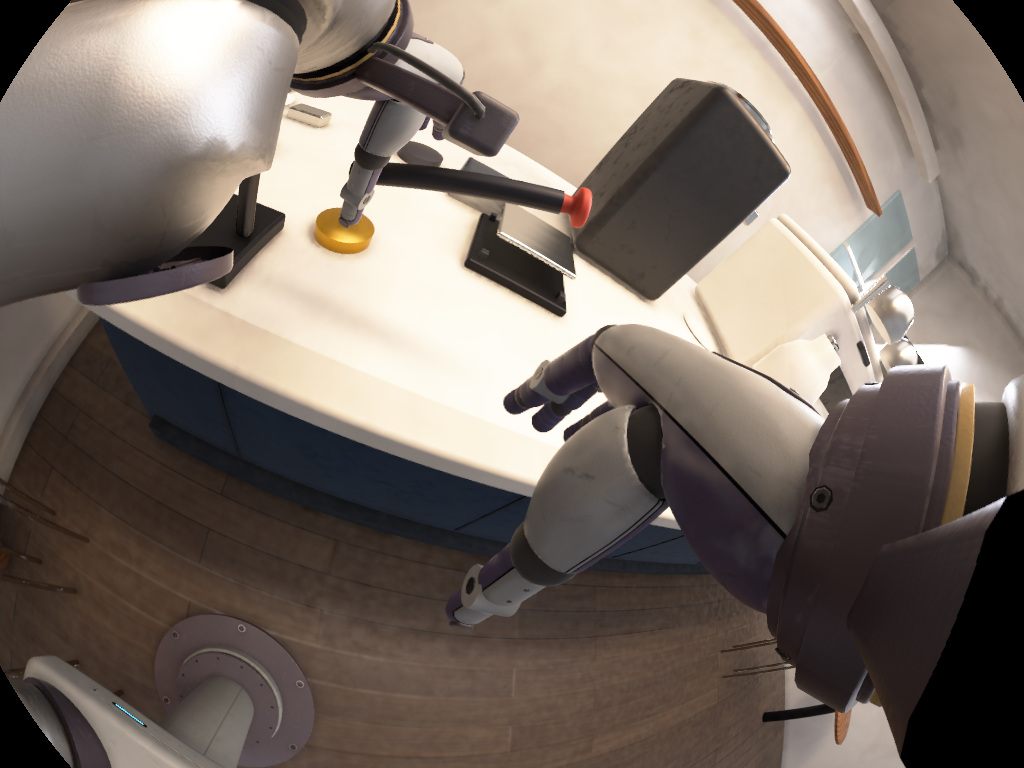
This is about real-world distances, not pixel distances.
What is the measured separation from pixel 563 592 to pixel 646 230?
145.7 cm

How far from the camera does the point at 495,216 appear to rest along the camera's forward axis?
574 millimetres

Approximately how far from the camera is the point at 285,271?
0.317 m

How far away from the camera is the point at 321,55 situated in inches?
2.60

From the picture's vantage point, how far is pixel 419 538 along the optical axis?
115.8 cm

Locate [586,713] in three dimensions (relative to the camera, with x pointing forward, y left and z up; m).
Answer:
(1.057, -0.332, -1.468)

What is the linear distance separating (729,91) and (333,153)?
2.477 feet

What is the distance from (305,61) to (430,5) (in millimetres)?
2190

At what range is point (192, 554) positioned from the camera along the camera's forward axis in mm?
704

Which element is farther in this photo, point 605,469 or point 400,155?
point 400,155

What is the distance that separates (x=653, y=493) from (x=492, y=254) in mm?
500

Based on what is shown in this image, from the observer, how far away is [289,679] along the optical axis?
2.115 feet

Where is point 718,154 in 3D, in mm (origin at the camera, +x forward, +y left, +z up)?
(517, -415, 461)

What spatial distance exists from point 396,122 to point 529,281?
38.9 centimetres

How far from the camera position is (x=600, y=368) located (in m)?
0.114

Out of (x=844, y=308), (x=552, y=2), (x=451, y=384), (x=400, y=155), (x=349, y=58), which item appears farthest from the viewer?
(x=552, y=2)

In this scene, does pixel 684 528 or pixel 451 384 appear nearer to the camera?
pixel 684 528

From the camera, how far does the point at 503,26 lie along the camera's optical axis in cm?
117.8

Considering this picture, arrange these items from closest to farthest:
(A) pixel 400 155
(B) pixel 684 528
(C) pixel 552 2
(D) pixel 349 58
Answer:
(B) pixel 684 528 → (D) pixel 349 58 → (A) pixel 400 155 → (C) pixel 552 2

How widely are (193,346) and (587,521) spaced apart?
0.340 metres

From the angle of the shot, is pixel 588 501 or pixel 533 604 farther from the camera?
pixel 533 604

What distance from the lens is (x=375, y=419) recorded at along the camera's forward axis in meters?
0.297

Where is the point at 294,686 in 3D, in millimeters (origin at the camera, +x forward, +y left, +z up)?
(639, 661, -920)
